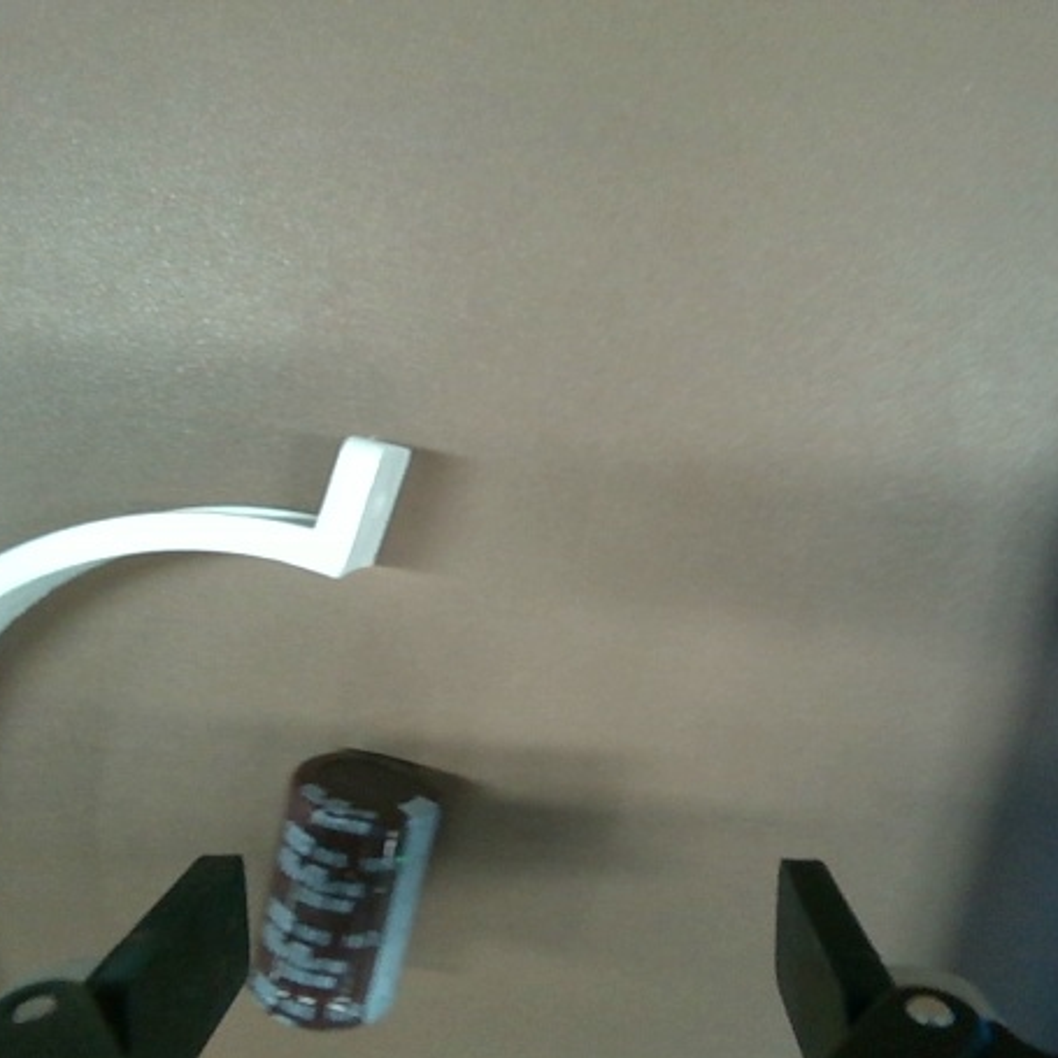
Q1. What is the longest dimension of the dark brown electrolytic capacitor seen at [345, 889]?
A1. 2.1 inches.

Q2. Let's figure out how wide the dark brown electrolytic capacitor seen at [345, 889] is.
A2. 1.1 inches.

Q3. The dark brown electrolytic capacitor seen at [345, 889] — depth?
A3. 6.6 inches.

